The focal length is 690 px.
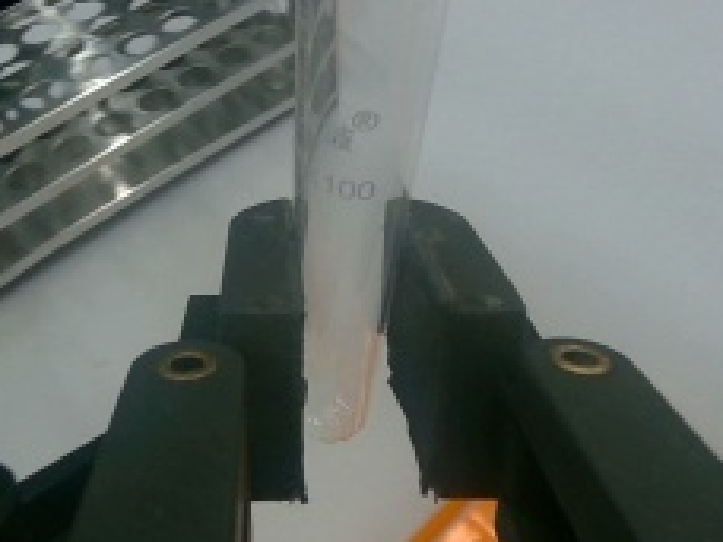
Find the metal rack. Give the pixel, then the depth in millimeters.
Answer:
(17, 109), 270 millimeters

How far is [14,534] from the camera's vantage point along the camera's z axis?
57 mm

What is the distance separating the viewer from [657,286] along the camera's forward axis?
0.920 ft

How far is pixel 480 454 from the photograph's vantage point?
0.09m

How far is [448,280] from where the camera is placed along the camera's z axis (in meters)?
0.08

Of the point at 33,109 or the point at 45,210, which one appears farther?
the point at 45,210

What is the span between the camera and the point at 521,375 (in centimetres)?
7.7

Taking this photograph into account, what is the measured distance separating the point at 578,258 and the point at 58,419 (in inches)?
8.60

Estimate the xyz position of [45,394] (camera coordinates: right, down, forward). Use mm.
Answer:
(-127, 50, 264)

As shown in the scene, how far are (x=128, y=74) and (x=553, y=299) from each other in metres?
0.20

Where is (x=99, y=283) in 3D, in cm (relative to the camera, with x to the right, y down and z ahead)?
(-11.8, 0.6, 30.0)

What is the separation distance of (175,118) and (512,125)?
0.539 feet

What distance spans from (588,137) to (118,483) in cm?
32.2

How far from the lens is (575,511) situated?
0.06 meters

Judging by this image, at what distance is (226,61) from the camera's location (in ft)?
1.07

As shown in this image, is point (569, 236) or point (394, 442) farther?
point (569, 236)

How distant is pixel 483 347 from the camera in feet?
0.27

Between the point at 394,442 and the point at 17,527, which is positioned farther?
the point at 394,442
